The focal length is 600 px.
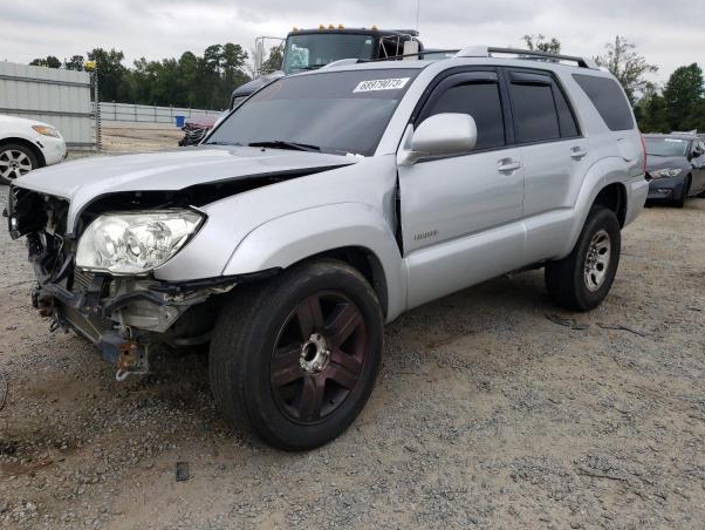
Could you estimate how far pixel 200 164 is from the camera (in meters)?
2.70

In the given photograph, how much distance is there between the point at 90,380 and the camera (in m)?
3.34

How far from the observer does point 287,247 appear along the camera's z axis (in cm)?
241

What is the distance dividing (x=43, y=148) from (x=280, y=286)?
9.25 m

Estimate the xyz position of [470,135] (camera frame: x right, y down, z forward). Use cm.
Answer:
(58, -64, 296)

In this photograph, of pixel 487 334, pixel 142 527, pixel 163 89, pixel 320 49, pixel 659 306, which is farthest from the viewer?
pixel 163 89

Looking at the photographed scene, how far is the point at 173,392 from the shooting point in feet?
10.7

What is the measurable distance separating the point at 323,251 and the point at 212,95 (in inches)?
3155

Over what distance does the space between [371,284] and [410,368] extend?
0.86 m

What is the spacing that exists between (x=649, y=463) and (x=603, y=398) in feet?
2.12

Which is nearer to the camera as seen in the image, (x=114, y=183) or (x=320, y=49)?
(x=114, y=183)

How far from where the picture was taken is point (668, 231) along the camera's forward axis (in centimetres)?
923

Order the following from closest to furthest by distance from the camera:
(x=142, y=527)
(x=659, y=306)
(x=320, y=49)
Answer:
(x=142, y=527) → (x=659, y=306) → (x=320, y=49)

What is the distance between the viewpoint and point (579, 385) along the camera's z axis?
138 inches

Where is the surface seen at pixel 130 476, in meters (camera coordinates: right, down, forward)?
(-0.95, 0.90, 2.52)

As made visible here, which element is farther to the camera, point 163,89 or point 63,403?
point 163,89

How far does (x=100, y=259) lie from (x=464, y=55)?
2.54m

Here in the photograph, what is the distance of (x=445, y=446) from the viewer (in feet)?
9.27

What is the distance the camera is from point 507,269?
3891 millimetres

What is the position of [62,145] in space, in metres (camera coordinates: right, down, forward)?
(-5.04, -2.07, 10.33)

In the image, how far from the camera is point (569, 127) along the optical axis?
4365mm

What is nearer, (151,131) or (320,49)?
(320,49)

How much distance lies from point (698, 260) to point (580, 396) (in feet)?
15.4
